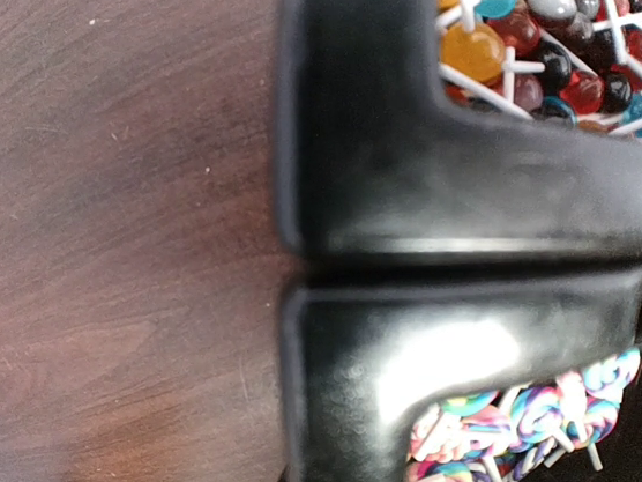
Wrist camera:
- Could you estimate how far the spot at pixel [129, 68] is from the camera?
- 13.9 cm
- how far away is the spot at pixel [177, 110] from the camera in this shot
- 14.4 cm
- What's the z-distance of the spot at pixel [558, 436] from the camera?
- 11.1 cm
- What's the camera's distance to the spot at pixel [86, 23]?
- 13.4 cm
